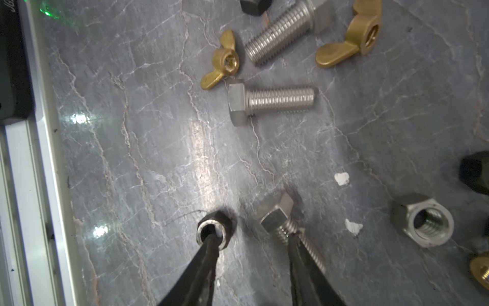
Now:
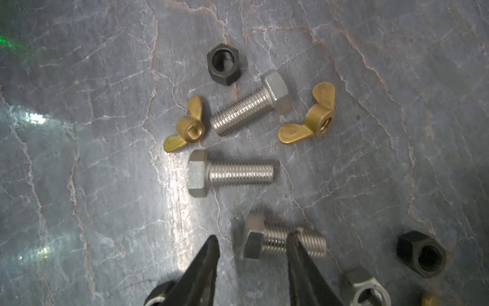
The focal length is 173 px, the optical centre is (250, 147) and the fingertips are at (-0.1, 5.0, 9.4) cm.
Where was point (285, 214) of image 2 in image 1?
[327, 143]
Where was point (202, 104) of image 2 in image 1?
[235, 37]
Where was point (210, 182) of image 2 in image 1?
[250, 109]
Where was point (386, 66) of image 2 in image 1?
out of view
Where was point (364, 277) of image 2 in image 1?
[420, 199]
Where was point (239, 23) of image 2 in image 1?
out of view
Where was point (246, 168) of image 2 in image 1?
[286, 93]
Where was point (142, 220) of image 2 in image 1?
[187, 157]
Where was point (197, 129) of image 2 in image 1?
[232, 61]
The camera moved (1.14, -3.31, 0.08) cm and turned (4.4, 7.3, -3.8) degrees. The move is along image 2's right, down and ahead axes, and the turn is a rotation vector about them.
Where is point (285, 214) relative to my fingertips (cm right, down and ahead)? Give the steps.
Same point in image 1: (327, 143)
Lens distortion: small, but non-square pixels can throw off triangulation
Estimated depth ≈ 11.6 cm
Right of the camera ≈ 2.4 cm
Down from the camera ≈ 4.2 cm
Offset = (right, down, depth) - fingertips = (2.4, 4.2, 11.6) - (-0.1, 5.0, 9.4) = (2.5, -0.8, 2.2) cm
If I closed now, would that point be between the fingertips? no
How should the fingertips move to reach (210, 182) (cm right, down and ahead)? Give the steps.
Same point in image 1: (250, 109)
Lens distortion: small
Corrected for the turn = (250, 109) rotated by (-4.4, -7.3, 3.8) degrees = (230, 122)
Disparity in y = 122 - 182 = -60 px
Pixels from centre = 122 - 147 = -25 px
Depth = (focal length · move down - pixels from centre · move ahead) / disparity = (173 · (-3.31) - (-25) · 0.08) / (-60) = (-572.63 - (-2)) / (-60) = -570.63 / (-60) = 9.5 cm
Right of the camera = (x - centre x) · depth / focal length = (210 - 250) · 9.5 / 173 = -2.2 cm
Down from the camera = (y - centre y) · depth / focal length = (182 - 147) · 9.5 / 173 = 1.9 cm
Offset = (right, down, depth) - fingertips = (-2.2, 1.9, 9.5) - (-0.1, 5.0, 9.4) = (-2.1, -3.1, 0.1) cm
If I closed now, would that point be between the fingertips? no
